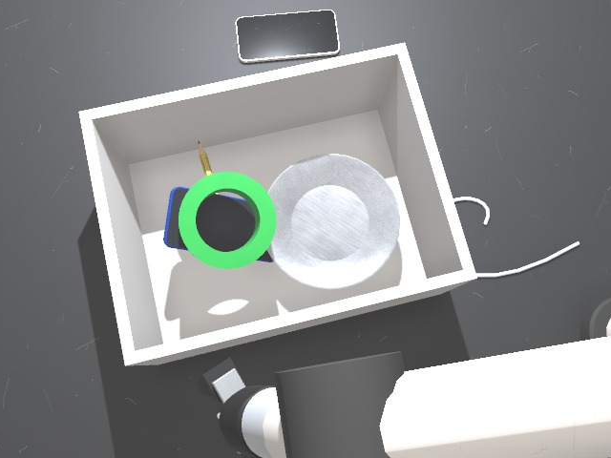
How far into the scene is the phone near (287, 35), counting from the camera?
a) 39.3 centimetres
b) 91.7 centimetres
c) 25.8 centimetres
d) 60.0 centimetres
b
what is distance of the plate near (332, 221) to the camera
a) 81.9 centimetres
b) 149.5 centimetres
a
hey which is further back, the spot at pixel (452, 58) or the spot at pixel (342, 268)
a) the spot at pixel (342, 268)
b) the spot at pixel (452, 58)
b
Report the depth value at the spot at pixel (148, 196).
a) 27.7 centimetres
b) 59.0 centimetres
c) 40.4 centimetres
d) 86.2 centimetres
d
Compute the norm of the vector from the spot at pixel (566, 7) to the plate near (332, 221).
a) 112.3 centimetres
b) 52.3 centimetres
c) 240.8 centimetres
b
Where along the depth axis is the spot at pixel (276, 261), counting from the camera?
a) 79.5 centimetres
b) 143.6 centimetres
a
